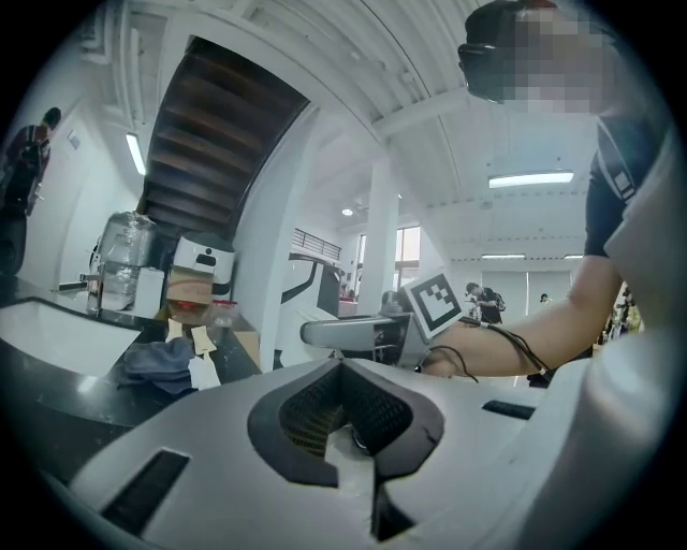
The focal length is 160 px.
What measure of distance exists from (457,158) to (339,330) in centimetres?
249.8

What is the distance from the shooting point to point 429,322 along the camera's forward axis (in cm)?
16.6

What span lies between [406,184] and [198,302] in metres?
2.570

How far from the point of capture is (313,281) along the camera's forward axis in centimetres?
132.8

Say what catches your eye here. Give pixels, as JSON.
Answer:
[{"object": "cloth", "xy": [161, 363]}, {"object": "water jug", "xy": [129, 252]}, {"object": "cardboard box", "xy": [191, 289]}]

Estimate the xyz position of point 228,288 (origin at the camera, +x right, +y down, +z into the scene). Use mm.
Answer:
(-1014, 110, 1242)

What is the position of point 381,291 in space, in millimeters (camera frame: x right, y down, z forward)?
(309, 130, 1310)

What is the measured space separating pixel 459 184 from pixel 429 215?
0.878m

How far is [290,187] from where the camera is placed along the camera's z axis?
0.935m

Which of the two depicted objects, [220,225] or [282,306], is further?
[220,225]

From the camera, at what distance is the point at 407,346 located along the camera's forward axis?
0.559 feet

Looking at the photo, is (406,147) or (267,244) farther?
(406,147)

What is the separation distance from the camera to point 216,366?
249 mm

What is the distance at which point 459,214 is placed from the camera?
7.880ft

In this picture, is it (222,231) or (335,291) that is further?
(222,231)

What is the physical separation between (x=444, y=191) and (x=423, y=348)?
9.528 feet

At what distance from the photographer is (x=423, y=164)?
179.4 centimetres

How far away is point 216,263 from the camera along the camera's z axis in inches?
44.13
